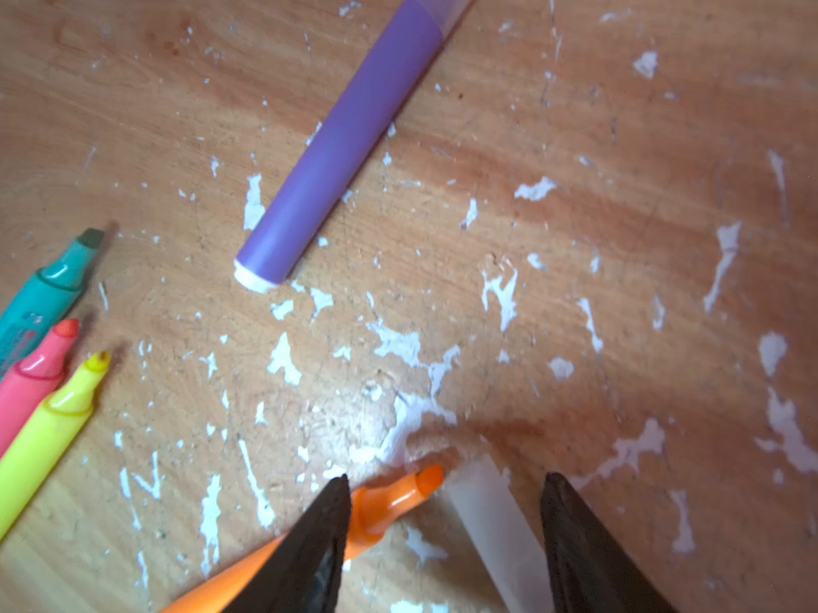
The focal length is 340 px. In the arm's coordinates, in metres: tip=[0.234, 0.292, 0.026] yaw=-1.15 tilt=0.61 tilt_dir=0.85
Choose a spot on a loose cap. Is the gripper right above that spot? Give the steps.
Loose cap: pixel (490, 522)
Where the gripper would land: (452, 476)
Offset right in the picture ≈ 0.011 m
Offset up in the picture ≈ -0.012 m
Picture right, in the arm's axes = (cos(yaw), sin(yaw)) = (cos(-1.15), sin(-1.15)) = (0.408, -0.913)
Picture up, in the arm's axes = (-sin(yaw), cos(yaw)) = (0.913, 0.408)
Move = offset right × picture right + offset up × picture up = 0.011 × (0.408, -0.913) + (-0.012) × (0.913, 0.408) = (-0.006, -0.015) m
Goal = tip + move = (0.234, 0.292) + (-0.006, -0.015) = (0.228, 0.277) m
Distance to move = √((-0.006)² + (-0.015)²) = 0.016 m
Lined up (within 0.02 m)? 0.016 < 0.02, so yes
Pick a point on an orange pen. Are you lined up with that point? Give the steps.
Orange pen: pixel (386, 504)
Where the gripper would land: (452, 476)
Offset right in the picture ≈ -0.016 m
Offset up in the picture ≈ -0.005 m
Picture right, in the arm's axes = (cos(yaw), sin(yaw)) = (cos(-1.15), sin(-1.15)) = (0.408, -0.913)
Picture up, in the arm's axes = (-sin(yaw), cos(yaw)) = (0.913, 0.408)
Move = offset right × picture right + offset up × picture up = -0.016 × (0.408, -0.913) + (-0.005) × (0.913, 0.408) = (-0.011, 0.013) m
Goal = tip + move = (0.234, 0.292) + (-0.011, 0.013) = (0.223, 0.305) m
Distance to move = √((-0.011)² + 0.013²) = 0.017 m
Lined up (within 0.02 m)? 0.017 < 0.02, so yes
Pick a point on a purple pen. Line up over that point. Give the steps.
Purple pen: pixel (339, 143)
Where the gripper would land: (452, 476)
Offset right in the picture ≈ -0.033 m
Offset up in the picture ≈ 0.096 m
Picture right, in the arm's axes = (cos(yaw), sin(yaw)) = (cos(-1.15), sin(-1.15)) = (0.408, -0.913)
Picture up, in the arm's axes = (-sin(yaw), cos(yaw)) = (0.913, 0.408)
Move = offset right × picture right + offset up × picture up = -0.033 × (0.408, -0.913) + 0.096 × (0.913, 0.408) = (0.074, 0.069) m
Goal = tip + move = (0.234, 0.292) + (0.074, 0.069) = (0.308, 0.361) m
Distance to move = √(0.074² + 0.069²) = 0.101 m
Lined up before the move (within 0.02 m)? 0.101 ≥ 0.02, so no
